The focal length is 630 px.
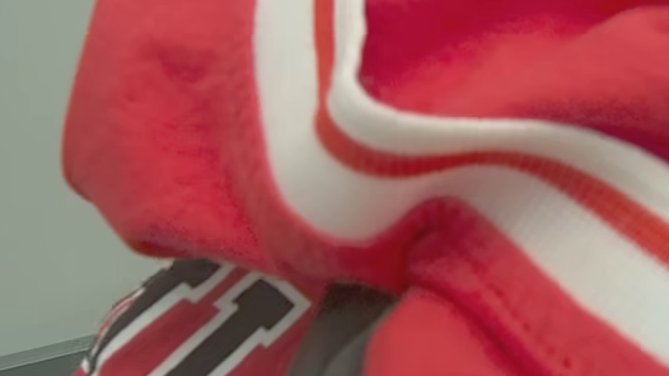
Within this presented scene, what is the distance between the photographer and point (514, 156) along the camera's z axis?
0.071 m

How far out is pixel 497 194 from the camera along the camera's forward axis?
0.073 m

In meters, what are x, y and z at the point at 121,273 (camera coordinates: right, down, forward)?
(-0.240, 0.097, 0.738)

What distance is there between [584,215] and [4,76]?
62.2cm

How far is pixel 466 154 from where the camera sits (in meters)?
0.073

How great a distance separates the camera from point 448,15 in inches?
3.27

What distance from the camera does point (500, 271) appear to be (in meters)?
0.071

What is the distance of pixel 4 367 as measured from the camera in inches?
30.39

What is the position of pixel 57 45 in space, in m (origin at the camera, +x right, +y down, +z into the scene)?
(-0.251, -0.131, 0.589)

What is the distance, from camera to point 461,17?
3.27 inches

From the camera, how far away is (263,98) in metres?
0.089

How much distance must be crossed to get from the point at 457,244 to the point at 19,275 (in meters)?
0.721
